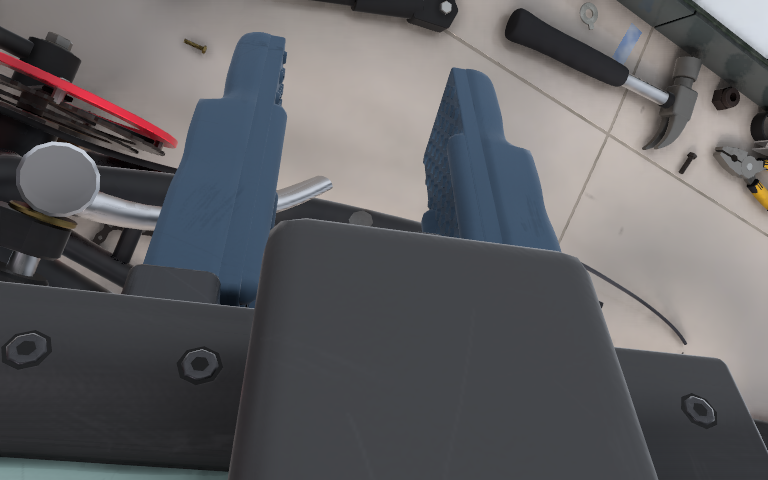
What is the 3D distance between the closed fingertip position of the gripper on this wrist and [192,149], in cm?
5.7

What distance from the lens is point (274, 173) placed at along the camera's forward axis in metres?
0.11

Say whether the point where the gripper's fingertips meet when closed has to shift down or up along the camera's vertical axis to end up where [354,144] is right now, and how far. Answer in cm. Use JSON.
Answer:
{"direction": "up", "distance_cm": 5.5}

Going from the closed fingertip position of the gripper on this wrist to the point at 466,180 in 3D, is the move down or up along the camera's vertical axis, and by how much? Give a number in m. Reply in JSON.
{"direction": "down", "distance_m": 0.023}

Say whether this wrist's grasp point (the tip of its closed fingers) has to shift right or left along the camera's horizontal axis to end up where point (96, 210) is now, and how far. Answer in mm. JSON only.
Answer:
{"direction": "left", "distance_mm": 61}

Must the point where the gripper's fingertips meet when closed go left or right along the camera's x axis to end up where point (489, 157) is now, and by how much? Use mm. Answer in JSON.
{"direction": "right", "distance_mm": 27}

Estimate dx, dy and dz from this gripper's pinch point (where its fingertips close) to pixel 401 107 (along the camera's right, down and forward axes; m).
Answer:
(0.023, -0.092, 0.440)

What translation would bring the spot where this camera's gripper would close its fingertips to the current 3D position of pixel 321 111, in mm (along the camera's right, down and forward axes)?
(-51, -83, 413)

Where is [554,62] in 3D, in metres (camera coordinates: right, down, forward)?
(0.178, -0.186, 0.648)

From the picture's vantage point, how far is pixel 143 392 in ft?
0.21

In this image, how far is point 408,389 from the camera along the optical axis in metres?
0.05

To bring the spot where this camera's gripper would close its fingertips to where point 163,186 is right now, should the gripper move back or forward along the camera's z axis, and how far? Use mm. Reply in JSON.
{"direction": "forward", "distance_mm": 82}

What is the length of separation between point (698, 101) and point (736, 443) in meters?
0.74

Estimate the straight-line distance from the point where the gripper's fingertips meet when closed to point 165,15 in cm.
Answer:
43.1

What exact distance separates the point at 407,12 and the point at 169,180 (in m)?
0.39

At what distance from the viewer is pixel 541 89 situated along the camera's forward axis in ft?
2.12

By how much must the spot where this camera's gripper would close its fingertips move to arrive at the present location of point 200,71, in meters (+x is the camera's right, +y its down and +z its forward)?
(-0.151, -0.109, 0.375)

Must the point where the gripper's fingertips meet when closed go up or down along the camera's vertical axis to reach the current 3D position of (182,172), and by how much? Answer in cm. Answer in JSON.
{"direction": "down", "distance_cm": 2.3}

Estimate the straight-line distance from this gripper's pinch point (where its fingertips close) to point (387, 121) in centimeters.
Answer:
44.3

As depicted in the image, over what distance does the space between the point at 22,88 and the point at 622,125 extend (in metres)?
0.58
